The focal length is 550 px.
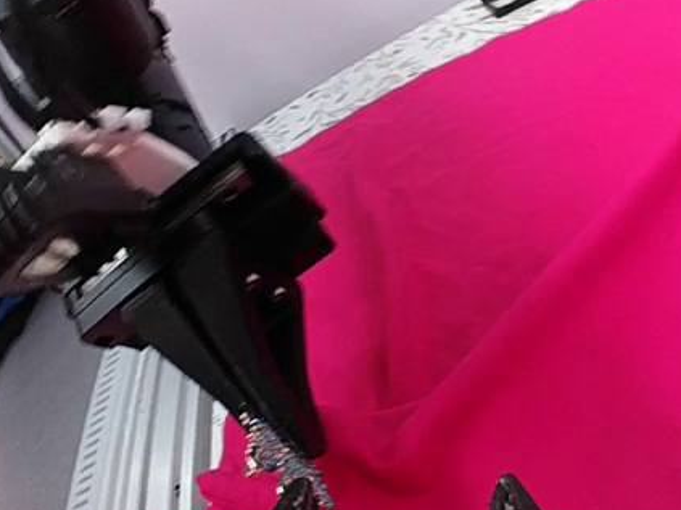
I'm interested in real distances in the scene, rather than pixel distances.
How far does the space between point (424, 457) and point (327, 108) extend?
1.548ft

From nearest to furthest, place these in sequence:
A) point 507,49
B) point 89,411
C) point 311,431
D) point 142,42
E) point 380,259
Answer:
point 311,431 → point 142,42 → point 380,259 → point 89,411 → point 507,49

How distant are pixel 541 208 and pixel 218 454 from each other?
0.23 metres

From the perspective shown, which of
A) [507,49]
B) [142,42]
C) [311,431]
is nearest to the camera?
[311,431]

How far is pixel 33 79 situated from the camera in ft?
0.58

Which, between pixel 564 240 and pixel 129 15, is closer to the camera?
pixel 129 15

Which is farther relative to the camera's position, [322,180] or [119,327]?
[322,180]

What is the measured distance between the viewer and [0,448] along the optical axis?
1.527ft

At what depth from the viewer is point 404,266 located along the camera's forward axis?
325 millimetres

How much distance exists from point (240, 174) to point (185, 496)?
201 mm

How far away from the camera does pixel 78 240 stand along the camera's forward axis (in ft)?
0.43

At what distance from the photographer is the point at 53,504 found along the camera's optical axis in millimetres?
346

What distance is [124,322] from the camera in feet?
0.63

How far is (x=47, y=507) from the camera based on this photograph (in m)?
0.35

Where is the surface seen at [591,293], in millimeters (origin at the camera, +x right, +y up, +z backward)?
(113, -19, -231)

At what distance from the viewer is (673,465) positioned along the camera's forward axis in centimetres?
15.8

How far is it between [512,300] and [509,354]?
3.7cm

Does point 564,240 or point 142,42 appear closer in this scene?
point 142,42

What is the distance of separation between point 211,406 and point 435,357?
15.5cm

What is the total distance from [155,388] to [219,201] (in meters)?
0.25

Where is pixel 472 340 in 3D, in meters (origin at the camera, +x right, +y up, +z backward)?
(0.062, -0.041, -0.254)

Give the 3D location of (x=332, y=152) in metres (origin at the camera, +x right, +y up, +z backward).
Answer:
(-0.008, 0.095, -0.504)

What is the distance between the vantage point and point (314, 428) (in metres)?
0.18
